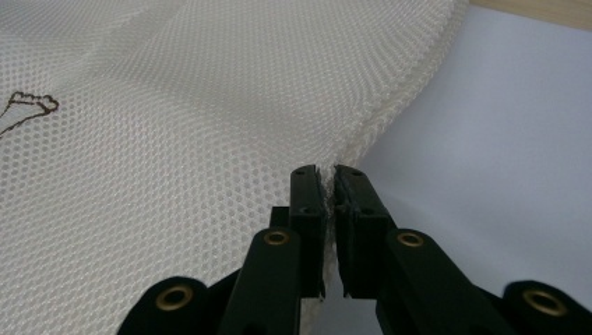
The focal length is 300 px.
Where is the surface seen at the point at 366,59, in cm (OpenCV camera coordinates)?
(4.1, -6.2, 17.1)

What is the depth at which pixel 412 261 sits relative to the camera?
6.1 cm

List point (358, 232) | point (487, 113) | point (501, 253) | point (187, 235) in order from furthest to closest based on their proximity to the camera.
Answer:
point (487, 113), point (501, 253), point (187, 235), point (358, 232)

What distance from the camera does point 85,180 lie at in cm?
13.8

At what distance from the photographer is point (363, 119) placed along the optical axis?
0.423ft

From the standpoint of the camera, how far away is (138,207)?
12.5cm

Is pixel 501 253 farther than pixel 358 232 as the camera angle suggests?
Yes

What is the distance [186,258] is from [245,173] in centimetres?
3.7

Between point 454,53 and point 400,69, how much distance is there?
64mm

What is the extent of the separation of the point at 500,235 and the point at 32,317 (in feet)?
0.600

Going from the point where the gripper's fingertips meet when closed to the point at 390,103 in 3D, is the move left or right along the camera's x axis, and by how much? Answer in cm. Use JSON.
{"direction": "right", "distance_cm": 3.5}

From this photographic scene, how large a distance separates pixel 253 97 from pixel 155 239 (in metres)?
0.093

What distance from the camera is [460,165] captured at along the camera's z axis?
6.22 inches

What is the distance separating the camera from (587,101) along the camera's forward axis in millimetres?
169

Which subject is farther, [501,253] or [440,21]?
[440,21]

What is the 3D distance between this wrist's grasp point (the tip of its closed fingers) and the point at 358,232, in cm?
4.1

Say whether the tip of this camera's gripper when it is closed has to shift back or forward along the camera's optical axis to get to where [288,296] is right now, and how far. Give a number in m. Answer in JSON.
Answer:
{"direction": "back", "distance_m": 0.057}

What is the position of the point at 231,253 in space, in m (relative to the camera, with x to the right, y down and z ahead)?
(-0.021, 0.028, 0.099)

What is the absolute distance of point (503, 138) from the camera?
16.4cm

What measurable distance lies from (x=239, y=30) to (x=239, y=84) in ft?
0.161

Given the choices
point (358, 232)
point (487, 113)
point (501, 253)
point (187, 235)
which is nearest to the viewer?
point (358, 232)

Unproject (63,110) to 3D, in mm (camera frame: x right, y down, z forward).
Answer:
(-128, -32, 166)

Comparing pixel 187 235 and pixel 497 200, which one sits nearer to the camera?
pixel 187 235

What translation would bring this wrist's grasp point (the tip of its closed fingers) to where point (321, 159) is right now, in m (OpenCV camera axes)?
(0.001, -0.012, 0.003)

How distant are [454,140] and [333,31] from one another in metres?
0.098

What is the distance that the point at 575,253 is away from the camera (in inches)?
5.13

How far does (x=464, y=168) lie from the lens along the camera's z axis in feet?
0.516
